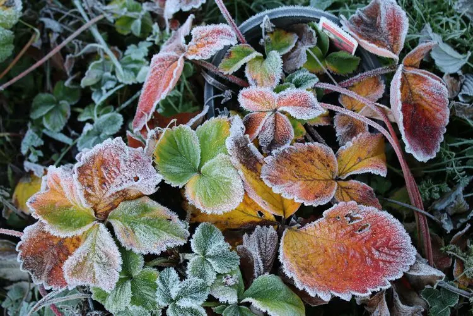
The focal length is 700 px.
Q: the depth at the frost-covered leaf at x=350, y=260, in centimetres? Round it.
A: 67 centimetres
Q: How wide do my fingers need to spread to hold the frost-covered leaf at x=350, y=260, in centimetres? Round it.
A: 9 centimetres
